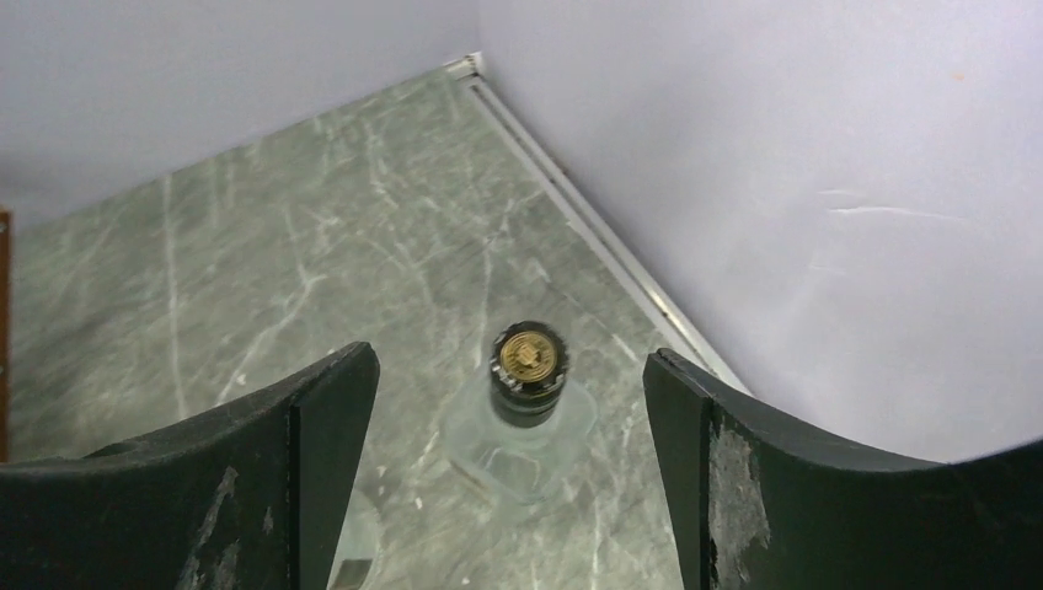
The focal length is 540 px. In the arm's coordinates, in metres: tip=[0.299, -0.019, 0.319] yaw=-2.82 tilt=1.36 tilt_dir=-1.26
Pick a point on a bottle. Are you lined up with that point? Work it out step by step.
Bottle: at (519, 418)
Going straight down, the gripper lands at: (509, 403)
Offset right in the image ~ 0.004 m
Offset up in the image ~ 0.001 m
Image right, in the arm's axes = (cos(yaw), sin(yaw)) = (cos(-2.82), sin(-2.82)) = (-0.949, -0.316)
Image up, in the arm's axes = (-sin(yaw), cos(yaw)) = (0.316, -0.949)
Move = offset right * image right + offset up * image up = 0.004 * (-0.949, -0.316) + 0.001 * (0.316, -0.949) = (-0.003, -0.002) m
New position = tip + move = (0.299, -0.019) + (-0.003, -0.002) = (0.296, -0.021) m
Distance to move = sqrt((-0.003)**2 + (-0.002)**2) = 0.004 m
Lined up (within 0.02 m)? 0.004 < 0.02, so yes
